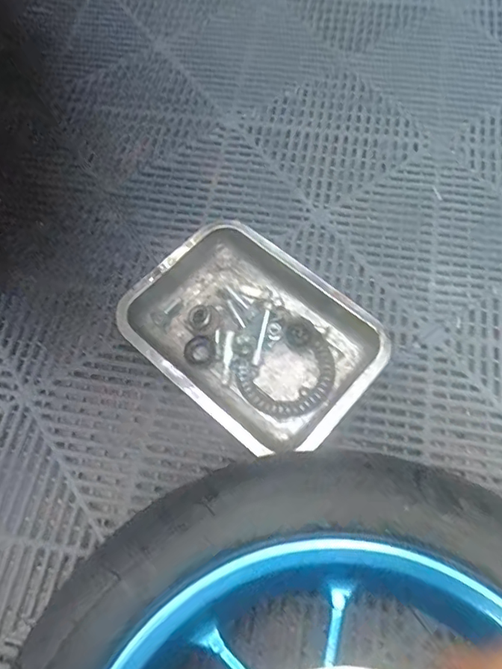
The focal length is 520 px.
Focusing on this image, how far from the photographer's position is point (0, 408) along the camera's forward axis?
1.821 ft

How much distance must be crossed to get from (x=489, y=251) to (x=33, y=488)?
56.1cm

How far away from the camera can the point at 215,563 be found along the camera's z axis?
15.03 inches

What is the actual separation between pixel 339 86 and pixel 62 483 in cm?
62.3

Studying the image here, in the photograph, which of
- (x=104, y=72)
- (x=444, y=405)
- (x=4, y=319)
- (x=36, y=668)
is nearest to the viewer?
(x=36, y=668)

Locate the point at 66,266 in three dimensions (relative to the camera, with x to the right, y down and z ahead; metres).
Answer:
(-0.222, -0.081, 0.626)

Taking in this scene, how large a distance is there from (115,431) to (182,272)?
188 millimetres

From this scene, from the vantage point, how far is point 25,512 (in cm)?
50.6

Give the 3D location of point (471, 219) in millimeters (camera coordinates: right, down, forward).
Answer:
(267, -139, 628)

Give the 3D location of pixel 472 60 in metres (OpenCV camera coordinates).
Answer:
(0.312, -0.387, 0.732)

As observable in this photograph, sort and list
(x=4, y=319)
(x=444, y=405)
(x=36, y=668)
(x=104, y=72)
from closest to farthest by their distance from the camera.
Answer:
(x=36, y=668) < (x=444, y=405) < (x=4, y=319) < (x=104, y=72)

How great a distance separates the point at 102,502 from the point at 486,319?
0.45 meters

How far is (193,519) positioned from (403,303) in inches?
13.31

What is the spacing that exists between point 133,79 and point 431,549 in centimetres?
71.6

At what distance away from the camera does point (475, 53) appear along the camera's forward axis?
73.6 cm

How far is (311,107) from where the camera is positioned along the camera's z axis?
709 millimetres

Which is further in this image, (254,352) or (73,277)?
(73,277)

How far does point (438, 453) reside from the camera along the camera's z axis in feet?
1.69

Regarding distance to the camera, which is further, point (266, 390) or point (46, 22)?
point (46, 22)

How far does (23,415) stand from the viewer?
551mm

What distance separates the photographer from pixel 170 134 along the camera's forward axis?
2.318 feet

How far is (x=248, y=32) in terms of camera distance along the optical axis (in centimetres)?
78.1

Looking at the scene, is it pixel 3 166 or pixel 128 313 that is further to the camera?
pixel 3 166
